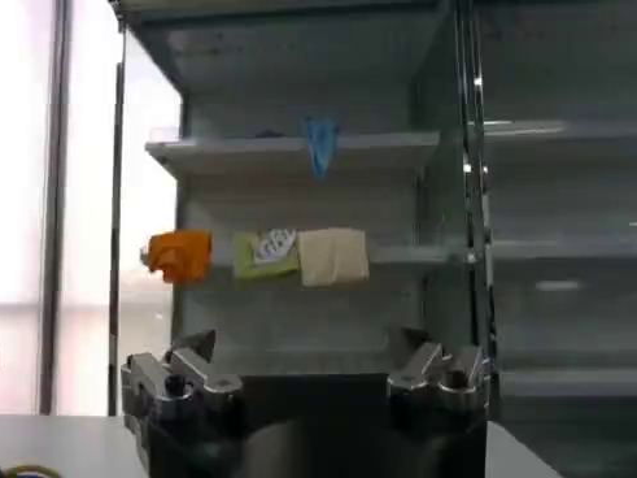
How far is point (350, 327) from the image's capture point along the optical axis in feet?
5.119

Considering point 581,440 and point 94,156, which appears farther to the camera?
point 94,156

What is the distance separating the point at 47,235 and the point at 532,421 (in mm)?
2027

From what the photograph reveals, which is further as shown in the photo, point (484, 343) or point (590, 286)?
point (590, 286)

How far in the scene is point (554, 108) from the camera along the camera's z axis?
4.426 feet

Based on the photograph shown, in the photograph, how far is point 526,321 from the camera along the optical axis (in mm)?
1468

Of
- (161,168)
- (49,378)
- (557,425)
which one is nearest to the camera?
(557,425)

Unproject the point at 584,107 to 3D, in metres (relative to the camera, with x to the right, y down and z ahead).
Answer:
(0.813, -0.403, 1.369)

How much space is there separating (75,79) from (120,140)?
1.120 metres

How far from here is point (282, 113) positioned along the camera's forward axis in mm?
1676

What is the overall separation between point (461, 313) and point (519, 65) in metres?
0.752

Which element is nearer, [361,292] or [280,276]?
[280,276]

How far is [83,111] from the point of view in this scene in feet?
6.422

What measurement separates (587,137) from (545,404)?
758 mm

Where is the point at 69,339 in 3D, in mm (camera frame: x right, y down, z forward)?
(-1117, 450, 1841)

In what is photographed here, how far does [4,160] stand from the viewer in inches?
77.15

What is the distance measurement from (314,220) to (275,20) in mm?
681

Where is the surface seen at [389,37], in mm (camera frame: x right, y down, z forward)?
(224, -638, 1386)

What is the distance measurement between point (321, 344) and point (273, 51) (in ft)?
3.396

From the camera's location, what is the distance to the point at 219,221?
5.361ft

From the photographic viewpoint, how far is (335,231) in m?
1.235

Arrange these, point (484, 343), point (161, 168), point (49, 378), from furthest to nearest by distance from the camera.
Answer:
point (49, 378), point (161, 168), point (484, 343)

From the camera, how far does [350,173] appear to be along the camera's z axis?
1.622 metres
